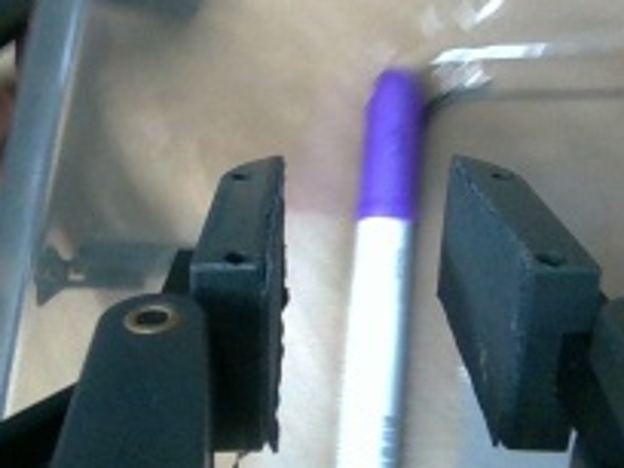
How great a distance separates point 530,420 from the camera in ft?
0.270

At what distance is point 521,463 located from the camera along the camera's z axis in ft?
0.609

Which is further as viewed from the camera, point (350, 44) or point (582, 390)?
point (350, 44)

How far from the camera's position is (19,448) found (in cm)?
6.6

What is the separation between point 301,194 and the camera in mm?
222

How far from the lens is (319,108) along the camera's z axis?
8.87 inches

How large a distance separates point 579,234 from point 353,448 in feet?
0.290

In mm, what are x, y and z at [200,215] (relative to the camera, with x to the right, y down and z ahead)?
(-40, -7, 235)

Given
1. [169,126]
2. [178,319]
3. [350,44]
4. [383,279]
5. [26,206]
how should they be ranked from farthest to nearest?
[169,126] → [350,44] → [383,279] → [26,206] → [178,319]

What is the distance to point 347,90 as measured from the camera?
0.732 feet

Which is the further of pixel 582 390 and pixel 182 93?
pixel 182 93

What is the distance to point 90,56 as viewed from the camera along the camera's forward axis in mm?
266

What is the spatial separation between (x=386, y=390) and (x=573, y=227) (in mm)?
70

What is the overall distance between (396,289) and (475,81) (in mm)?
71

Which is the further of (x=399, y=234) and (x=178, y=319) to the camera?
(x=399, y=234)

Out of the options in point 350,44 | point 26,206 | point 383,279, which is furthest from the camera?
point 350,44

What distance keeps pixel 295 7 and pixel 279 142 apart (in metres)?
0.051

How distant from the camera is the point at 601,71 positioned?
7.67 inches

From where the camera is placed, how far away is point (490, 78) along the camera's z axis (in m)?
0.206

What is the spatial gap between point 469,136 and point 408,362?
0.071m

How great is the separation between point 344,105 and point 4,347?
150 mm

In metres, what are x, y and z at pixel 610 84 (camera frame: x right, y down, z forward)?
(0.087, -0.044, 0.193)

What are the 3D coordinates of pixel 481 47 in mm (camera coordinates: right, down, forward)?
(54, -60, 209)
